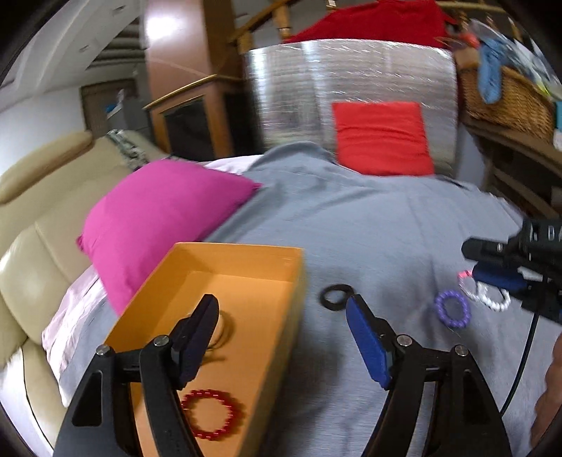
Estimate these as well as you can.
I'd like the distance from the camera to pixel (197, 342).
Approximately 7.9 cm.
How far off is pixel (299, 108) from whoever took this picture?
Approximately 84.5 cm.
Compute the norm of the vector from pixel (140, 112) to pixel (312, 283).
Approximately 452.3 cm.
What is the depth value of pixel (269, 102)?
Approximately 85.3 cm.
